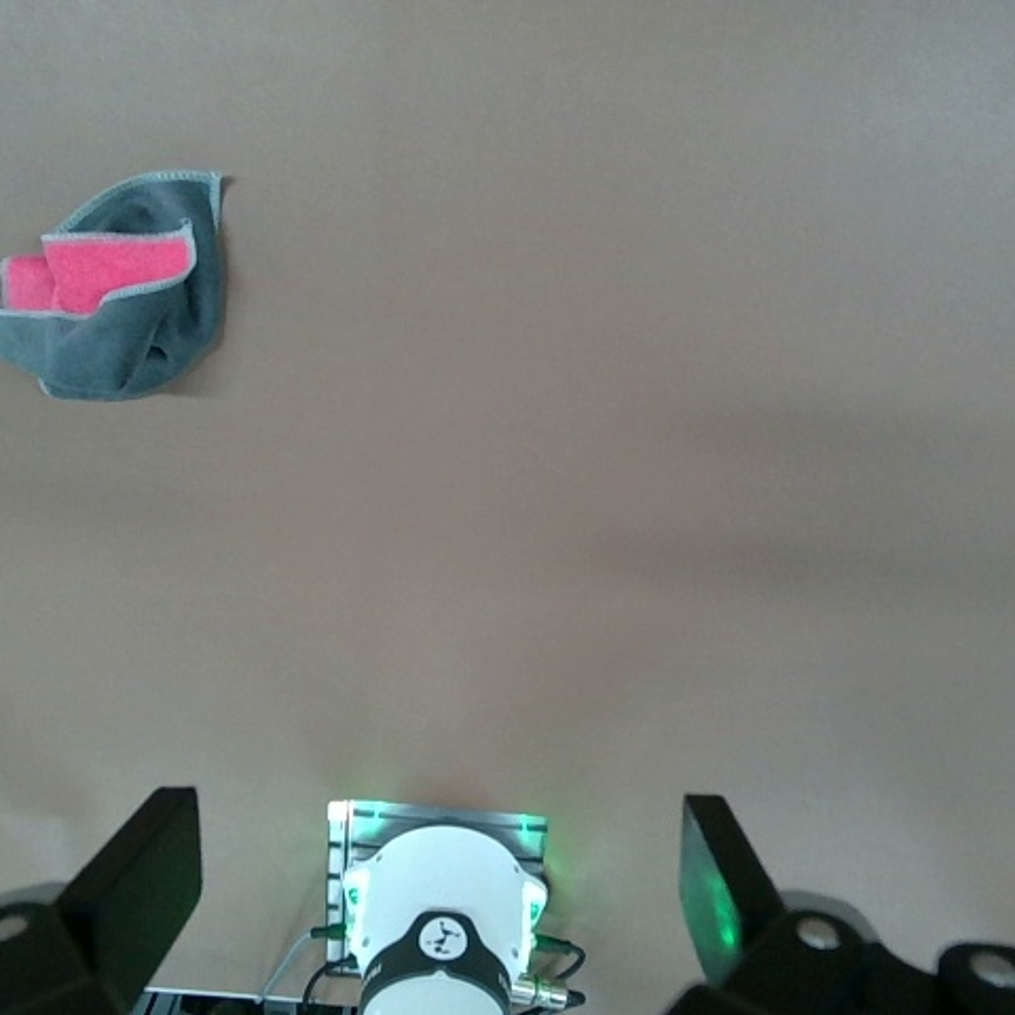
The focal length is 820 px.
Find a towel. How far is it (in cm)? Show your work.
Pixel: (108, 316)
Edge pixels: (3, 285), (223, 285)
Span in the image = 223 - 3 = 220 px
Real span ≈ 15.0 cm
Depth = focal length * real span / span in the image = 820 * 15.0 / 220 = 55.9 cm
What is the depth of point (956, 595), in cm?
64.0
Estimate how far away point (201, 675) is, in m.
0.674
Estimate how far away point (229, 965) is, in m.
0.801
